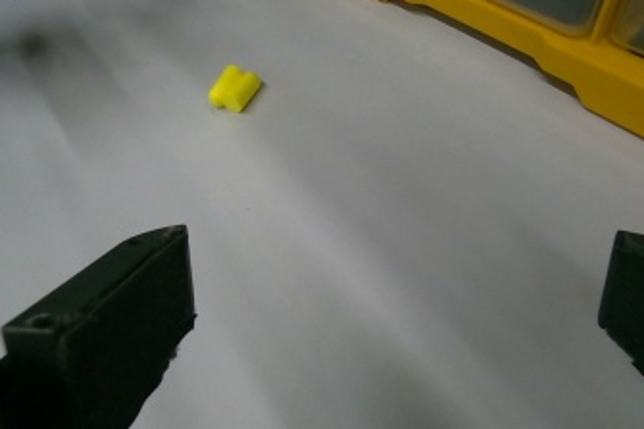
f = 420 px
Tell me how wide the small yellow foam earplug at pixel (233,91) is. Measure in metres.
Around 0.020 metres
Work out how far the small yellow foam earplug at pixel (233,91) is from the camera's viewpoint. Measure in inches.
Around 8.9 inches
